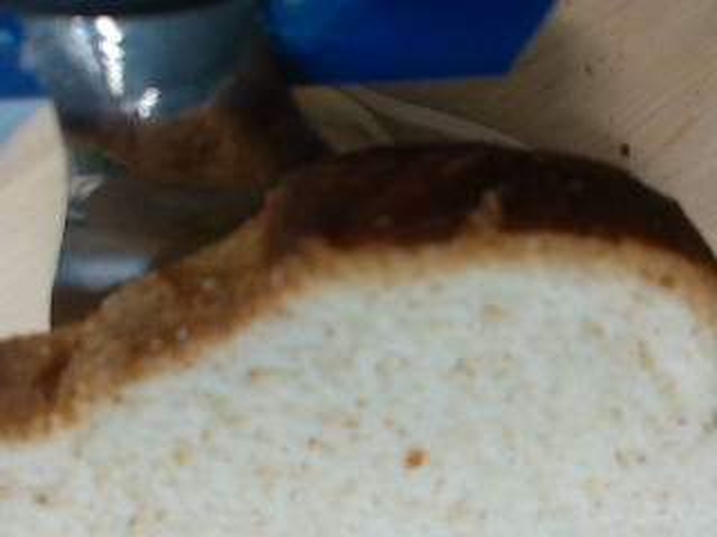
what's the real distance the point at [41, 142] to the point at [422, 126]

2.5 in.

How much distance lies between the point at [550, 124] and the point at [43, 130], point to point?

3.5 in.

does the camera sit more than 7 in from the point at [422, 126]
Answer yes or no.

No.

